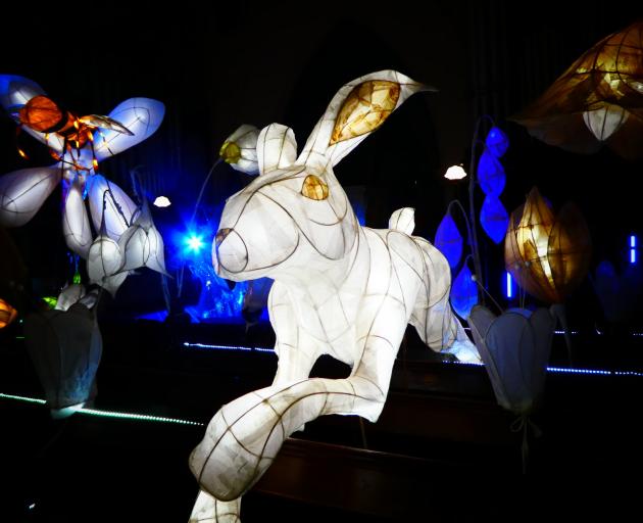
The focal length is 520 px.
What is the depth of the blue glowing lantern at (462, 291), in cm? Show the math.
Edges: (465, 263), (465, 320)
Real span ≈ 25.0 cm
Span in pixels = 320 − 263 = 57 px
Distance = focal length × real span ÷ span in pixels = 520 × 25.0 ÷ 57 = 228.1 cm
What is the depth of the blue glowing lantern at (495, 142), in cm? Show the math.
Edges: (487, 132), (508, 148)
Real span ≈ 14.0 cm
Span in pixels = √((508 − 487)² + (148 − 132)²) = 26 px
Distance = focal length × real span ÷ span in pixels = 520 × 14.0 ÷ 26 = 280.0 cm
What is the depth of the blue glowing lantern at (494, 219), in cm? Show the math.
Edges: (495, 196), (495, 243)
Real span ≈ 25.0 cm
Span in pixels = 243 − 196 = 47 px
Distance = focal length × real span ÷ span in pixels = 520 × 25.0 ÷ 47 = 276.6 cm
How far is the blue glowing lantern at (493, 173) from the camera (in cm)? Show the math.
Edges: (486, 150), (486, 195)
Real span ≈ 23.6 cm
Span in pixels = 195 − 150 = 45 px
Distance = focal length × real span ÷ span in pixels = 520 × 23.6 ÷ 45 = 272.7 cm
